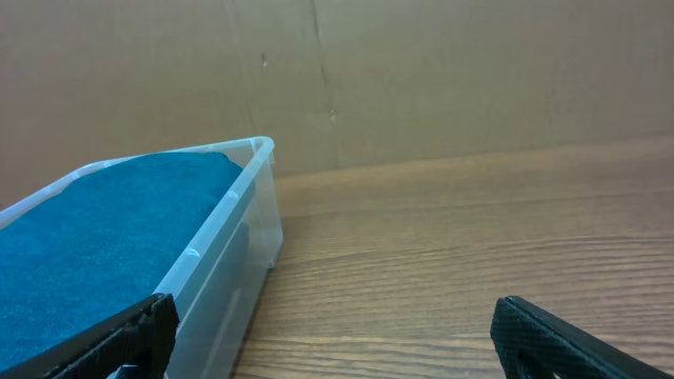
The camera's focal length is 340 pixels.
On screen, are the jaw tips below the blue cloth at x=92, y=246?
yes
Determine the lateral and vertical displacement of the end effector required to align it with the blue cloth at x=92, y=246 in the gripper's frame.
left by 7.6 inches and down by 3.3 inches
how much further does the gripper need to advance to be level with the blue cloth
6.0 inches
